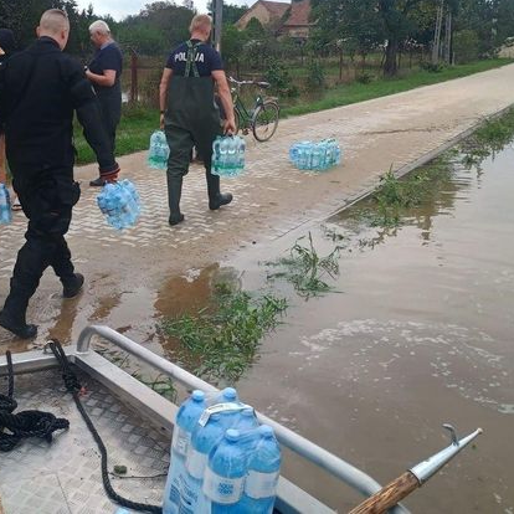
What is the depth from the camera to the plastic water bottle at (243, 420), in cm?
234.8
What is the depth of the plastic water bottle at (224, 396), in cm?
248.8
